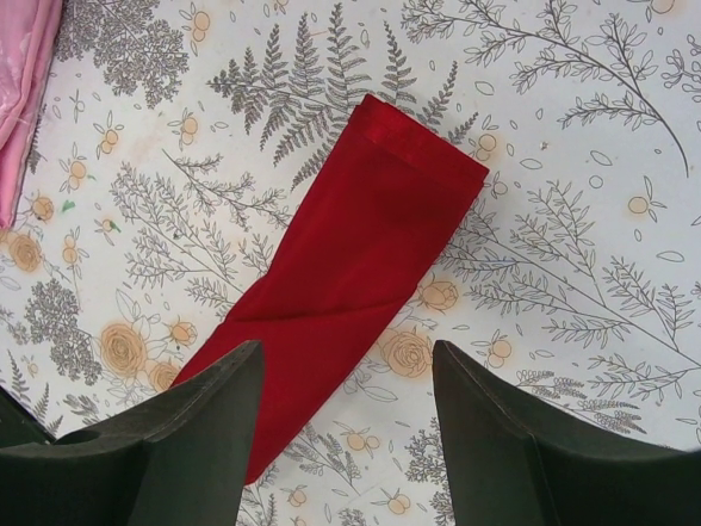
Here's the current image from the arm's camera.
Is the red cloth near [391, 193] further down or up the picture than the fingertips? up
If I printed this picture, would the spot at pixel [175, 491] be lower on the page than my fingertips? yes
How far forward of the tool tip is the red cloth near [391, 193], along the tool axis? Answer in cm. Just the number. 9.8
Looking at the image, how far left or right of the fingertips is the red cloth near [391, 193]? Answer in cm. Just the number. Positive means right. 2.0
